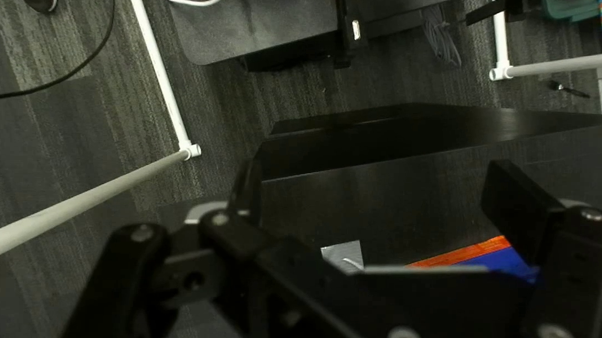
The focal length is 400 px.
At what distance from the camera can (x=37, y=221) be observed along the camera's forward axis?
2.124ft

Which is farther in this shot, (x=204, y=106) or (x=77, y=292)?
(x=77, y=292)

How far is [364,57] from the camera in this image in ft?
4.495

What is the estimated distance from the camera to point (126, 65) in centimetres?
136.9

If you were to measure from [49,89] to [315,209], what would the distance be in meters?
1.294

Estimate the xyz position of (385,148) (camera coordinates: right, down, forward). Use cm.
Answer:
(11.5, -2.9, 54.5)

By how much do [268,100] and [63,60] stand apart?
69.2cm

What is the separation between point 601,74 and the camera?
53.34 inches

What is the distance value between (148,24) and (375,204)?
1.116m

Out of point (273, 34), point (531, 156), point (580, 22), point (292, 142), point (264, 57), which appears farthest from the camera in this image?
point (580, 22)

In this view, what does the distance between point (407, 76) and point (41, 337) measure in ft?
5.508

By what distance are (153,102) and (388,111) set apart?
80.4cm

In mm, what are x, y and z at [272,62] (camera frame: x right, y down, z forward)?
(-88, -332, 1247)

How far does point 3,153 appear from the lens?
142.3 cm

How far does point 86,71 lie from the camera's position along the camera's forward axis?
1.372 m

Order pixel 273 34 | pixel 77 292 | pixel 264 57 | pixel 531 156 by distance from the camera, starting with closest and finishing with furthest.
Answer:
pixel 273 34 < pixel 531 156 < pixel 264 57 < pixel 77 292

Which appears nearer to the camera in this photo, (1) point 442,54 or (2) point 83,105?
(1) point 442,54

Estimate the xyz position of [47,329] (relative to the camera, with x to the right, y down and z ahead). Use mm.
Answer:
(-964, 610, 1577)

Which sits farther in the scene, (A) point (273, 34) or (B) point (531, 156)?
(B) point (531, 156)

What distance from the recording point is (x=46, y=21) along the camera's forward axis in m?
1.325

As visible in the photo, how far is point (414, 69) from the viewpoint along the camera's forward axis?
1.378 meters

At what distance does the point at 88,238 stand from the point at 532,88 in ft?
5.526

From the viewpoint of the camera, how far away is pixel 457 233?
19.22 inches
